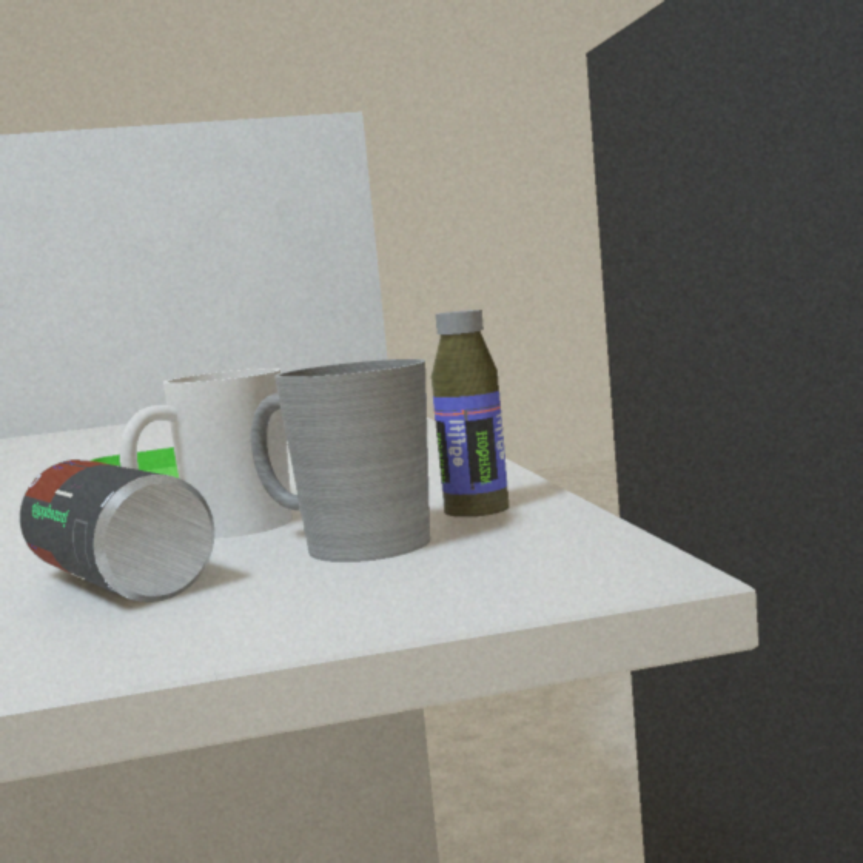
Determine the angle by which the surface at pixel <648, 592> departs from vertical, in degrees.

90°

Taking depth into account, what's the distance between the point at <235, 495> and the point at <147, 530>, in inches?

5.5 inches

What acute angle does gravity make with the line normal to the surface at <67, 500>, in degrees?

51°

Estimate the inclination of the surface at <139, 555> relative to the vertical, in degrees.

0°

